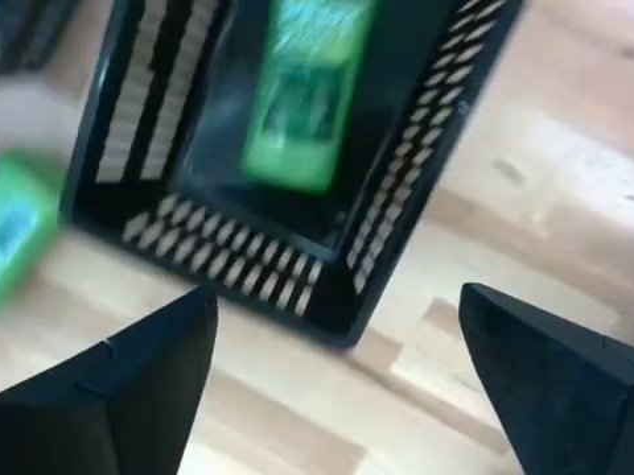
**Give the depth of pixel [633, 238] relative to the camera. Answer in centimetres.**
I'd estimate 17.9 centimetres.

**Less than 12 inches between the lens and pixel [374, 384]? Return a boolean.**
true

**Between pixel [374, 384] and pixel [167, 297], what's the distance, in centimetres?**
Just about 10.9 centimetres.

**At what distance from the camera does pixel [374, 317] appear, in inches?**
Pixel [374, 317] sits about 7.8 inches away.

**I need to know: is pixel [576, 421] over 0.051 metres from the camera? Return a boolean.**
true

